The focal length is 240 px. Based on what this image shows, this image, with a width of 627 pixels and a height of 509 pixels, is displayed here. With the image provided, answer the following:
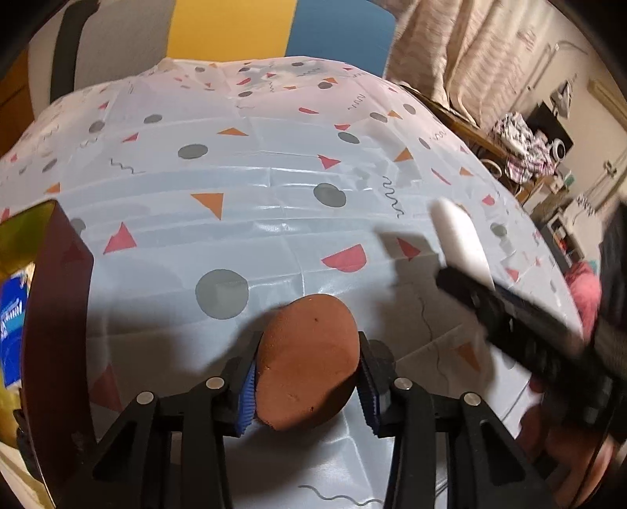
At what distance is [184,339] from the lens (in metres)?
0.113

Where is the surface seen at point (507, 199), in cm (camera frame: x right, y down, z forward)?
(44.9, -16.6, 38.4)

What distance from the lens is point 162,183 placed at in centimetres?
16.3

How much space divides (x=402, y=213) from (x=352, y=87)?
1.158 ft

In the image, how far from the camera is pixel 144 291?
0.118 m

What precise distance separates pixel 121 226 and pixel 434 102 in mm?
1086

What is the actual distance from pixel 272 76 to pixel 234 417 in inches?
24.85

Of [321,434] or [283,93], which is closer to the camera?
[321,434]

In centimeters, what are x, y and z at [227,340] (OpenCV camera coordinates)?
(-4.3, 3.6, 12.0)

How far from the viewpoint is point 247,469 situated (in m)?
0.086

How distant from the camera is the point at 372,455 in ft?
0.337

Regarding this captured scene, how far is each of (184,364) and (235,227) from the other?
0.313 ft

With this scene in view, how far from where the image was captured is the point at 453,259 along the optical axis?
0.137m

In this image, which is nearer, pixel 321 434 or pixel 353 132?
pixel 321 434

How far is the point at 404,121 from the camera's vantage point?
345 millimetres

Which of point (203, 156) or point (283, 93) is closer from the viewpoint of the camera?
point (203, 156)

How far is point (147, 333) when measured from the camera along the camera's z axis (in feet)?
0.352
